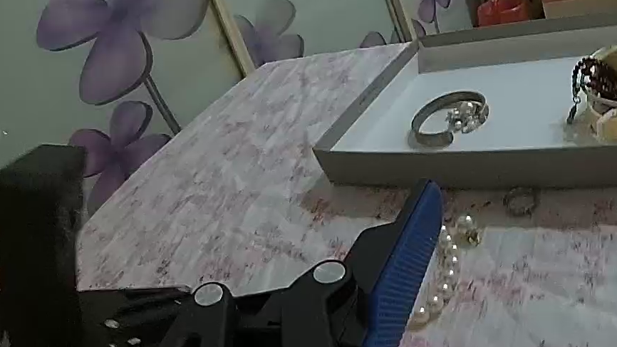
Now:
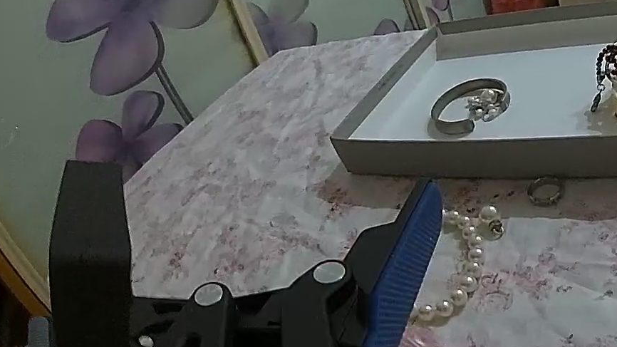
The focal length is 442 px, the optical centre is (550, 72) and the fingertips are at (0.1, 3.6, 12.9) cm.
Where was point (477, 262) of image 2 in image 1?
[453, 270]
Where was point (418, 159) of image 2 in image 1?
[398, 171]
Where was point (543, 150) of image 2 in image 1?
[519, 161]
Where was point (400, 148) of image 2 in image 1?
[381, 159]
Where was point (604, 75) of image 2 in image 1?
[579, 88]
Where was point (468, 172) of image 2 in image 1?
[446, 183]
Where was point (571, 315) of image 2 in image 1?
[544, 322]
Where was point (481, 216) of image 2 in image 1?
[458, 226]
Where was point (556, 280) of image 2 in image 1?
[530, 288]
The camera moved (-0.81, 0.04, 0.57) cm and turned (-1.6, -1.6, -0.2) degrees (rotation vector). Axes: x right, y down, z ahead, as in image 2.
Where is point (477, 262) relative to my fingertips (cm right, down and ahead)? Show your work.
Same point in image 1: (453, 270)
Lens distortion: too large to triangulate
Depth ≈ 22.1 cm
Right of the camera ≈ -3.9 cm
Down from the camera ≈ 10.3 cm
From the fingertips = (right, down, depth) - fingertips = (-3.9, 10.3, 22.1) - (0.1, 3.6, 12.9) = (-4.0, 6.7, 9.2) cm
Between the fingers? no
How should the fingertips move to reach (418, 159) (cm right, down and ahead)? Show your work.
Same point in image 1: (398, 171)
Lens distortion: small
With the camera's turn undone = (398, 171) rotated by (1.6, 1.6, 0.2) degrees = (412, 157)
Parallax in x = 412 - 418 = -6 px, too small to triangulate
Depth ≈ 28.5 cm
Right of the camera ≈ -8.9 cm
Down from the camera ≈ 5.9 cm
From the fingertips = (right, down, depth) - fingertips = (-8.9, 5.9, 28.5) - (0.1, 3.6, 12.9) = (-9.0, 2.3, 15.6) cm
Between the fingers? no
